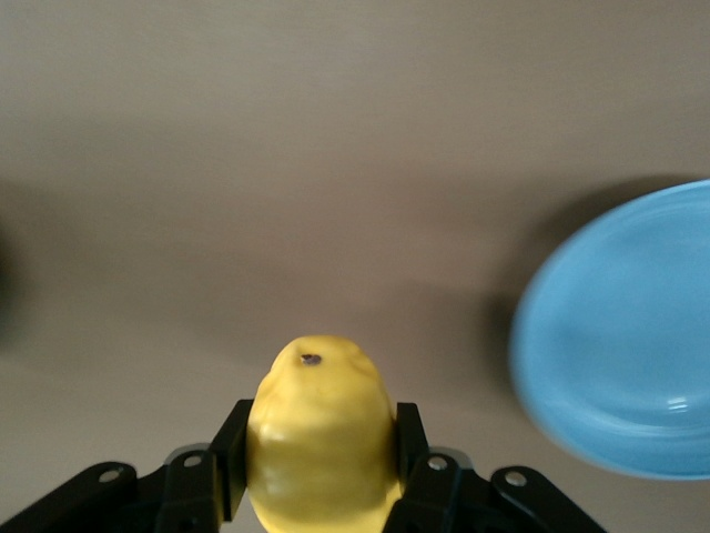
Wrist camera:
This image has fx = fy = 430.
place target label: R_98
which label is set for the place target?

R_98

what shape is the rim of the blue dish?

round

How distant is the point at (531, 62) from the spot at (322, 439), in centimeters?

Best guess: 22.8 cm.

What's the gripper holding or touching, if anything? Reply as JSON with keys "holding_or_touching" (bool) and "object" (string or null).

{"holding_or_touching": true, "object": "yellow rounded lumpy object with a small dark spot near the top"}

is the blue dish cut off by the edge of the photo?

yes, on the right

